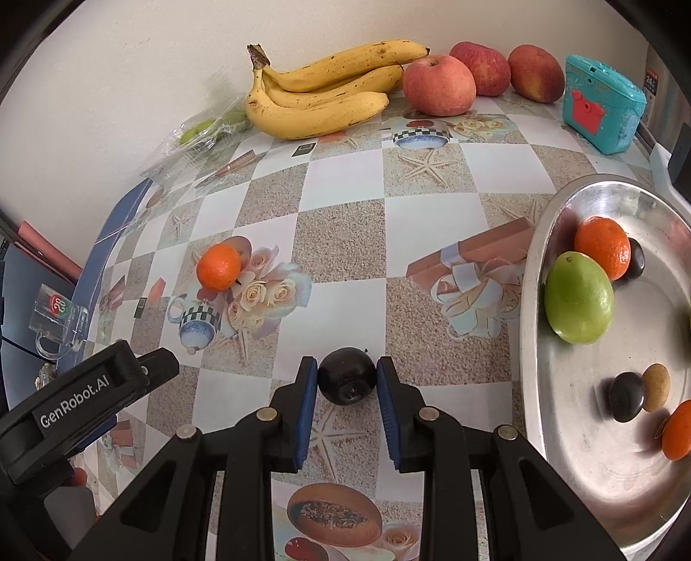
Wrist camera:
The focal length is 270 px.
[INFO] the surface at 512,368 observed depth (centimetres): 11.1
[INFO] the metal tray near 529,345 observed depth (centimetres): 8.5
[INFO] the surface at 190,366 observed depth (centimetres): 17.5
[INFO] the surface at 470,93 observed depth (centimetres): 17.0
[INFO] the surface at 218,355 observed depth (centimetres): 17.0
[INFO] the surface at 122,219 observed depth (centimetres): 39.5
